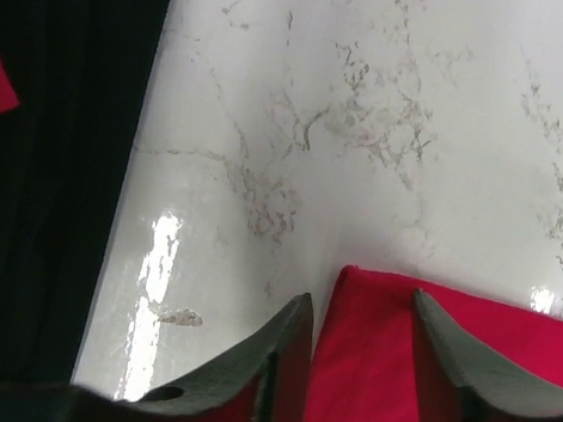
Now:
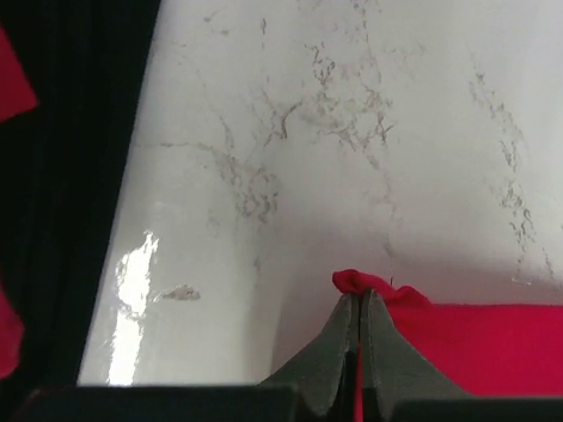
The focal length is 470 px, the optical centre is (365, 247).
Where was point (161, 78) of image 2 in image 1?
[171, 76]
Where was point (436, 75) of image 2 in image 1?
[485, 85]
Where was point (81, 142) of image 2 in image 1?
[74, 147]
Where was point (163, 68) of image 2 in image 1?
[173, 65]
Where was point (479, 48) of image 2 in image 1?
[537, 55]
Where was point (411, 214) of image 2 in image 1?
[445, 242]
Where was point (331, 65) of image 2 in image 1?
[365, 68]
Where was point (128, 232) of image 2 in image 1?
[126, 248]
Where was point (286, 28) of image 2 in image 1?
[315, 23]
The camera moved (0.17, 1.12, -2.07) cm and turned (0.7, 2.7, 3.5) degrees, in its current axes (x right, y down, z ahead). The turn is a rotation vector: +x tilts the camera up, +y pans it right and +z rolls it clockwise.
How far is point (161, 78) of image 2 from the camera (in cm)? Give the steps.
Match in image 1: (171, 76)
Lens distortion: small
Corrected for the turn = (171, 76) rotated by (-0.7, -2.7, -3.5) degrees = (135, 92)
Parallax in x = 135 − 161 = -26 px
Pixels from centre = 135 − 365 = -230 px
Depth = (focal length × move right − pixels from centre × move ahead) ÷ parallax = (470 × 0.17 − (-230) × (-2.07)) ÷ (-26) = (79.9 − 476.1) ÷ (-26) = -396.2 ÷ (-26) = 15.2 cm
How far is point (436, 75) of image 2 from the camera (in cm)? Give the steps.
Match in image 1: (485, 85)
Lens distortion: small
Corrected for the turn = (485, 85) rotated by (-0.7, -2.7, -3.5) degrees = (451, 87)
Parallax in x = 451 − 436 = 15 px
Pixels from centre = 451 − 365 = 86 px
Depth = (focal length × move right − pixels from centre × move ahead) ÷ parallax = (470 × 0.17 − 86 × (-2.07)) ÷ 15 = (79.9 − (-178.02)) ÷ 15 = 257.92 ÷ 15 = 17.2 cm
